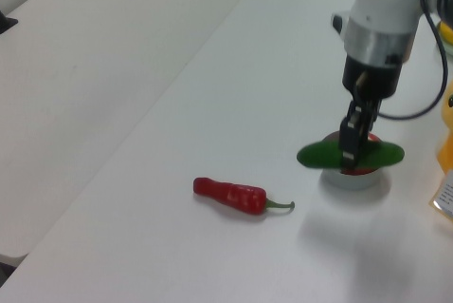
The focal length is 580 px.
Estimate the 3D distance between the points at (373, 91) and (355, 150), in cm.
8.9
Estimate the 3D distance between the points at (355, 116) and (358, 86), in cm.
4.0
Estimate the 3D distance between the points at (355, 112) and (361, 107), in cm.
1.0
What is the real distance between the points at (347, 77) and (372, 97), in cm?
4.3
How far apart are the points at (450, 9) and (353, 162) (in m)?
0.268
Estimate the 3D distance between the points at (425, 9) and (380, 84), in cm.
11.0
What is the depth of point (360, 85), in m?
0.757
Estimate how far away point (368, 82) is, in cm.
75.0
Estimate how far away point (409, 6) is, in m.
0.691
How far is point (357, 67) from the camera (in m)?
0.749
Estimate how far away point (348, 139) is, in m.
0.772
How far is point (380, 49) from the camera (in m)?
0.716
